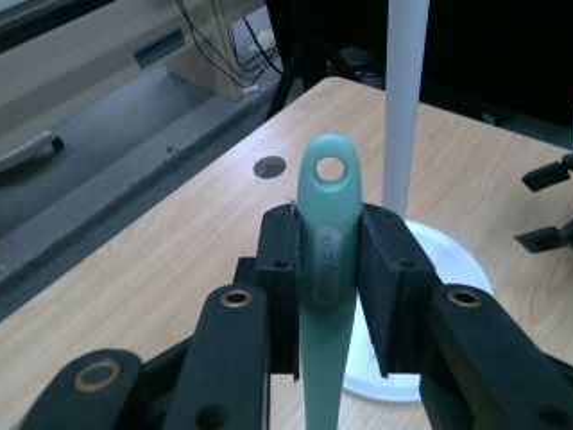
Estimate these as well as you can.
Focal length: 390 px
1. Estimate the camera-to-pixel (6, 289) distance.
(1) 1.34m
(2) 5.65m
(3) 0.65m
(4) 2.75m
(1)
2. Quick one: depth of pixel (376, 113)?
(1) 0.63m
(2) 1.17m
(1)
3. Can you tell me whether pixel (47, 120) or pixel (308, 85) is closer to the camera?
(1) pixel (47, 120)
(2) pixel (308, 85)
(1)
